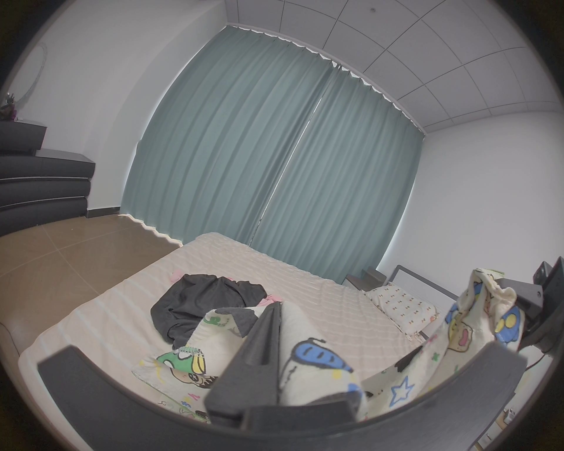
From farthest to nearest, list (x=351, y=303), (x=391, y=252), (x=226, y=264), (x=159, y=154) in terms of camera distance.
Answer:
(x=391, y=252), (x=159, y=154), (x=351, y=303), (x=226, y=264)

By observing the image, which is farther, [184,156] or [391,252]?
[391,252]

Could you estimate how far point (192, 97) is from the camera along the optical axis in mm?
1220

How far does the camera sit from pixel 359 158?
1.553m

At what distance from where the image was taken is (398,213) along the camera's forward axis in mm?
1712

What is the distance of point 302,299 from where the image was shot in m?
0.850

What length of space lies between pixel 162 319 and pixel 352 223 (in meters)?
1.830

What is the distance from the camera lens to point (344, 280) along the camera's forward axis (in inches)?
72.53

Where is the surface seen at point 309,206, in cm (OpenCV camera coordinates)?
(30.0, -19.4, 159.8)

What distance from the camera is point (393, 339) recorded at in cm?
68.7

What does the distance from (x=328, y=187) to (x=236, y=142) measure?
1.072 metres

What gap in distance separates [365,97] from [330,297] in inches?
91.16

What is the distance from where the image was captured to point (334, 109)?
1.415m

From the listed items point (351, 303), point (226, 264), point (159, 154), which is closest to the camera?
point (226, 264)

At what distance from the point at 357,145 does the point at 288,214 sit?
1.143 meters

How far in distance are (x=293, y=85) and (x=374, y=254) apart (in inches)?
90.43

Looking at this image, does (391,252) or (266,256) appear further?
(391,252)

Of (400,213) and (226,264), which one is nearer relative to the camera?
(226,264)

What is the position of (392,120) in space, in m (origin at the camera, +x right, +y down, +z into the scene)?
(1.498, -1.404, 1.502)

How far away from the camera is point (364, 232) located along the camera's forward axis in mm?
1730

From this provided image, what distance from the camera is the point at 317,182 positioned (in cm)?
155.9

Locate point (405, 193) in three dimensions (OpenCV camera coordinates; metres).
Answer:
(1.690, -0.422, 1.679)

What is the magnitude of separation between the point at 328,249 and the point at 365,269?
2.206 feet
